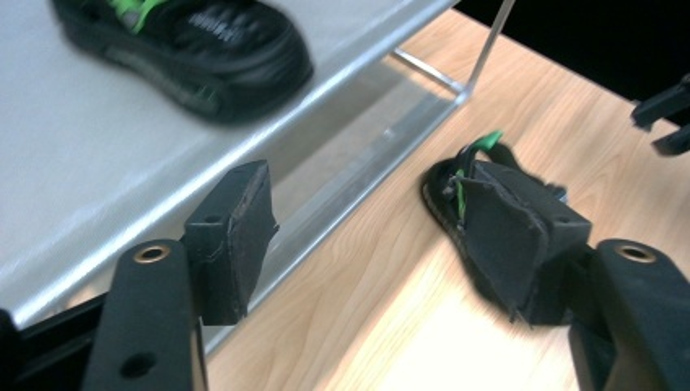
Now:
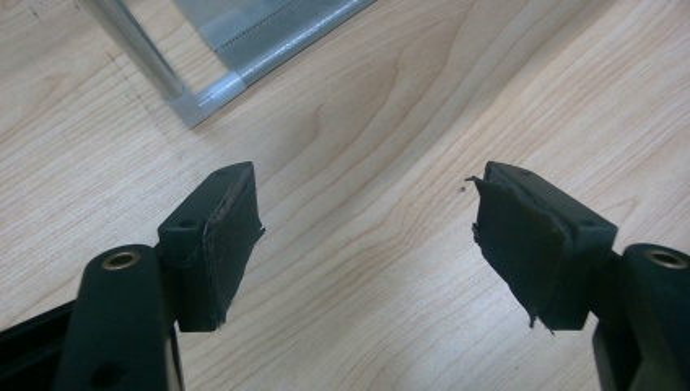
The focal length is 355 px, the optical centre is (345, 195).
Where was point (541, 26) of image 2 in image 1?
[363, 306]
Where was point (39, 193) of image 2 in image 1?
out of view
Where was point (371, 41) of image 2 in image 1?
[256, 337]
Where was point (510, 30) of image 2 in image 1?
[344, 312]
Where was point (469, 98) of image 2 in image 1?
[320, 369]
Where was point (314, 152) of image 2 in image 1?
out of view
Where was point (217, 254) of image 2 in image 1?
on the gripper
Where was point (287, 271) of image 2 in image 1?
out of view
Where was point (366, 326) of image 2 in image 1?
out of view
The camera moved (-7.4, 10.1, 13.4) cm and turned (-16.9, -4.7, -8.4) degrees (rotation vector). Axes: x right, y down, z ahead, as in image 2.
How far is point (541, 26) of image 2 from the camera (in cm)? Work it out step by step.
Same point in image 1: (363, 306)
Lens distortion: small
Without the rotation = (363, 306) rotated by (16.9, 4.7, 8.4) degrees = (383, 202)
Parallax in y = 202 - 26 = 176 px
Pixels from centre = 202 - 195 = 7 px
Depth = (focal length * move down - pixels from centre * move ahead) / parallax = (355 * 10.1 - 7 * 13.4) / 176 = (3585.5 - 93.8) / 176 = 3491.7 / 176 = 19.8 cm
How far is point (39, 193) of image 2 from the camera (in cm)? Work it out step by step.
Same point in image 1: out of view, so can't triangulate
Depth: about 16.6 cm
